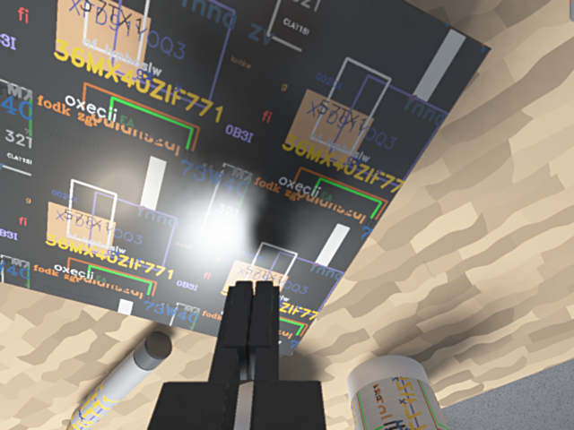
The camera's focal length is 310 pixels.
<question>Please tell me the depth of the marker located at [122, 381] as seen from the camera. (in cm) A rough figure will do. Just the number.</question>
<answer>19</answer>
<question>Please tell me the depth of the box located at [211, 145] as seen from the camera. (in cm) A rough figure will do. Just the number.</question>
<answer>11</answer>
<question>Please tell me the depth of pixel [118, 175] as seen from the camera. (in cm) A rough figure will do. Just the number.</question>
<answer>12</answer>
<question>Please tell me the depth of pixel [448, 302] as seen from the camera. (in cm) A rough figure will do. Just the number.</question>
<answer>18</answer>
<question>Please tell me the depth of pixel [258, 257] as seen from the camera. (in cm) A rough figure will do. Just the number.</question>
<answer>14</answer>
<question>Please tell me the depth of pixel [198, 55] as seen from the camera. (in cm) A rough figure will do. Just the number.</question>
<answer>10</answer>
